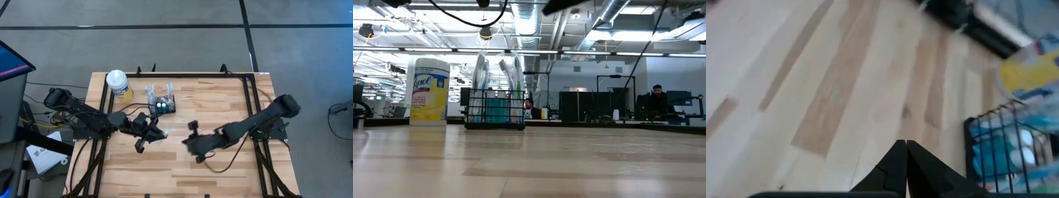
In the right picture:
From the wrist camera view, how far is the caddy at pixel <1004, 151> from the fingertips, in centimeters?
26.5
